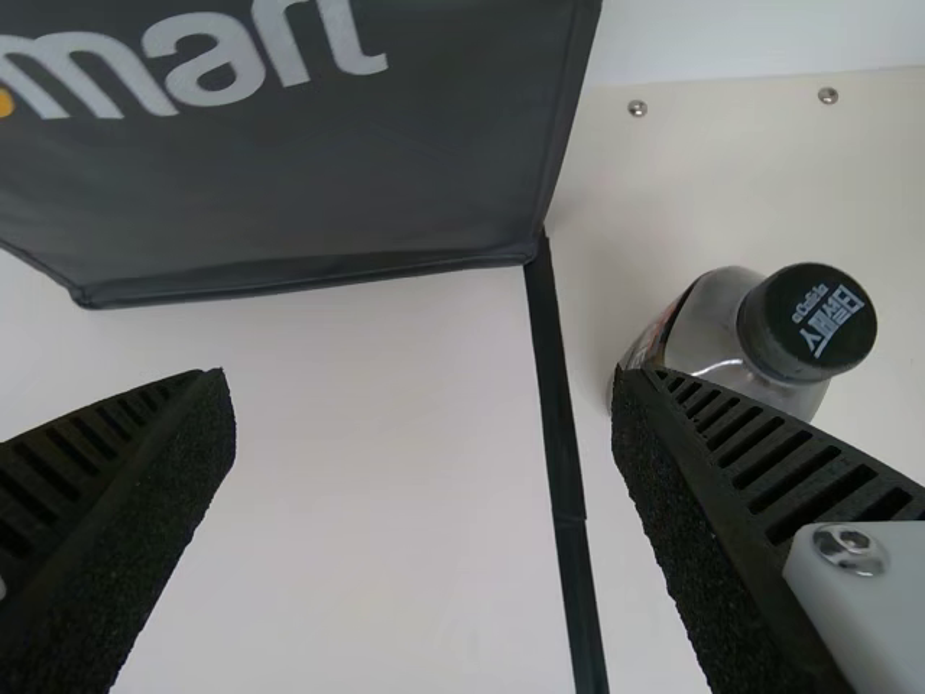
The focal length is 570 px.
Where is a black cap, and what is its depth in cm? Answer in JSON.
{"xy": [807, 321], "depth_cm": 18.6}
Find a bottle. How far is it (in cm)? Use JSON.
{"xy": [769, 339], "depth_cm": 18.7}
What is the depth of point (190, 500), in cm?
9.8
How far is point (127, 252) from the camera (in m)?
0.297
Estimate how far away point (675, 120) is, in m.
0.401
